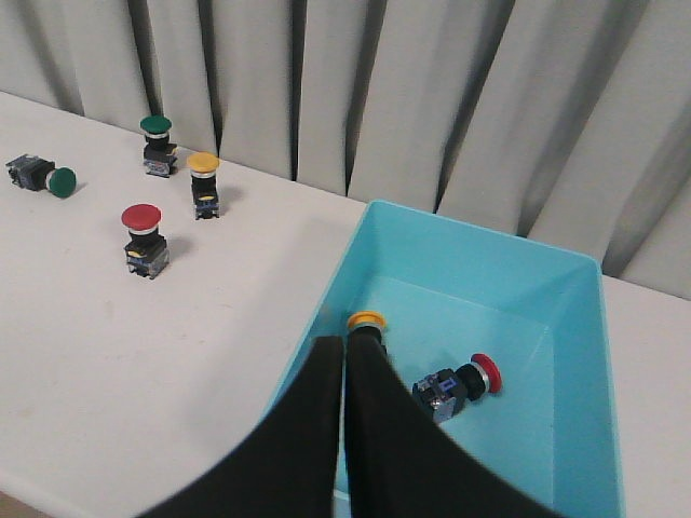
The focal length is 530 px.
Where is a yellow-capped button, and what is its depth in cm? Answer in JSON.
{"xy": [366, 325], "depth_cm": 52.0}
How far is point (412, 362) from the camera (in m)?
0.542
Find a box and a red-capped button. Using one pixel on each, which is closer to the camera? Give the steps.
Box: pixel (561, 297), depth: about 57.4 cm
Red-capped button: pixel (463, 382), depth: about 48.6 cm
Comparison: 48.6 < 57.4
Answer: red-capped button
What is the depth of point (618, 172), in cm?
59.3
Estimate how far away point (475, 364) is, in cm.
49.6
